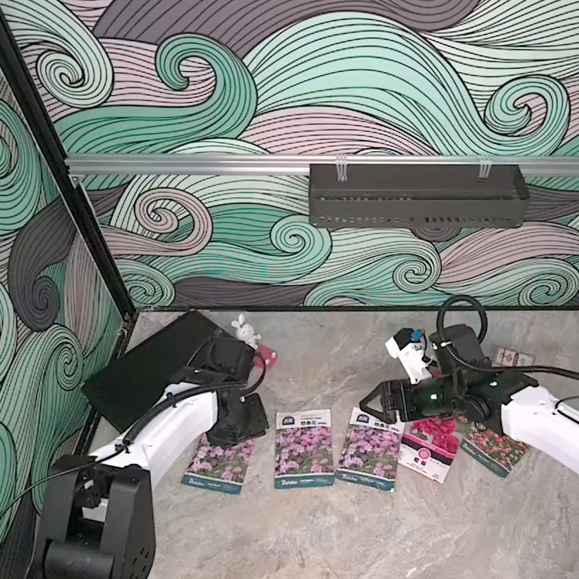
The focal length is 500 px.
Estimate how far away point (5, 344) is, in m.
0.830
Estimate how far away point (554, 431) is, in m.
0.562
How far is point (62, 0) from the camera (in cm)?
77.0
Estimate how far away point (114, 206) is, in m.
1.062
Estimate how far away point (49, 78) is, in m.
0.860
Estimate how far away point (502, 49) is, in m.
0.830
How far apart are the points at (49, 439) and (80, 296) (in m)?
0.312
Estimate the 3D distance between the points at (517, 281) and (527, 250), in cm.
9.6
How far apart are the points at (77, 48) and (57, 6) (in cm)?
5.9
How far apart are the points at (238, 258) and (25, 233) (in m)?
0.428
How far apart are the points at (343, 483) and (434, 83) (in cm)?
73.5
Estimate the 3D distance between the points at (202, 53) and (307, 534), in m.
0.838
